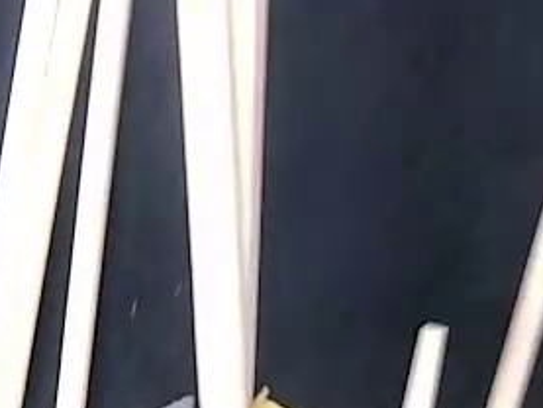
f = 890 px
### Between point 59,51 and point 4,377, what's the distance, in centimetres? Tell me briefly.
The estimated distance from point 4,377 to point 59,51 is 6.4 cm.

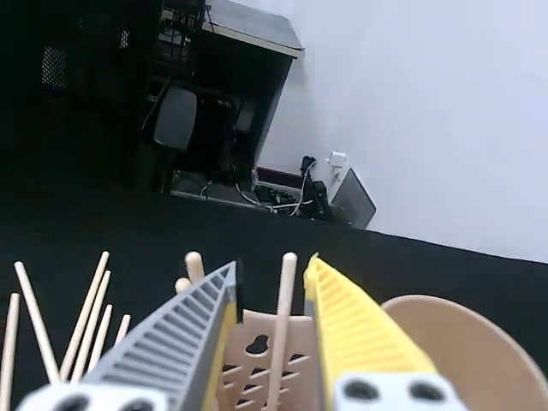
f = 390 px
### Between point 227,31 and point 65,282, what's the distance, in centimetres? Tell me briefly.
The estimated distance from point 65,282 to point 227,31 is 124.0 cm.

